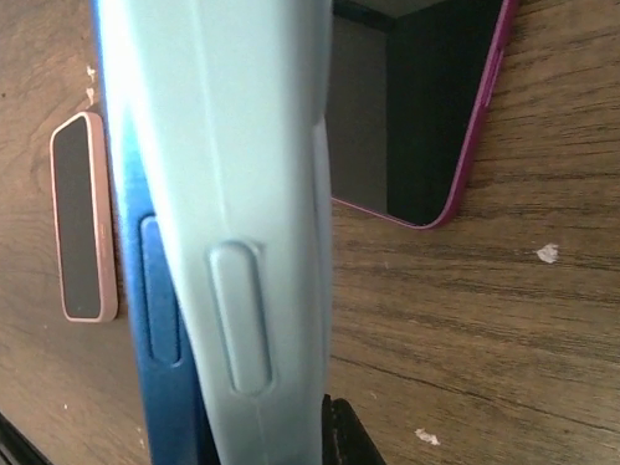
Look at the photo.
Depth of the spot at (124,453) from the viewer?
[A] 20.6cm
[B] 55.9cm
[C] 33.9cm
[C]
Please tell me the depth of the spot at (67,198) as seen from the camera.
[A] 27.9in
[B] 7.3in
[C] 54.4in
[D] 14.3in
[D]
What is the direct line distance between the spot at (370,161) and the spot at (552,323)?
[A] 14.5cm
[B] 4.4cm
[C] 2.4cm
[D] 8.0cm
[D]
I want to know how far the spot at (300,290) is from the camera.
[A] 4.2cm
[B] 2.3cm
[A]
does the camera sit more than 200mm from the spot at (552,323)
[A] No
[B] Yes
[A]
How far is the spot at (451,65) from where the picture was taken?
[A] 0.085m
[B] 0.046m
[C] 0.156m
[C]
